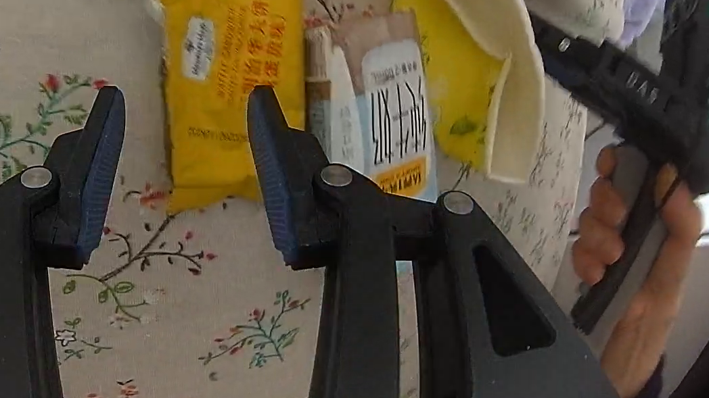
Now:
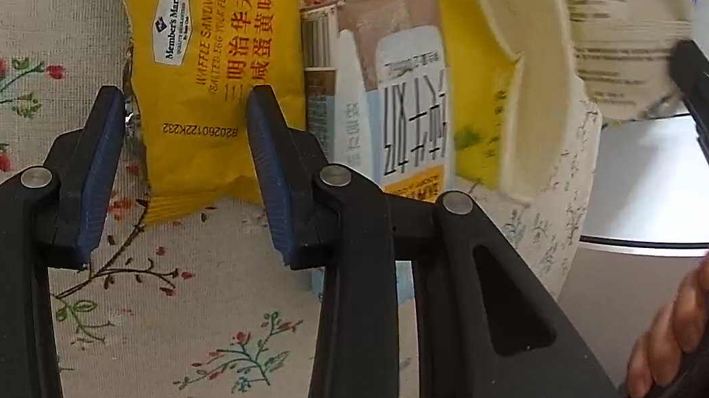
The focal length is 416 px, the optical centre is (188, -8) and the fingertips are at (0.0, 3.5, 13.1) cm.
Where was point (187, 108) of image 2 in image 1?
[209, 116]
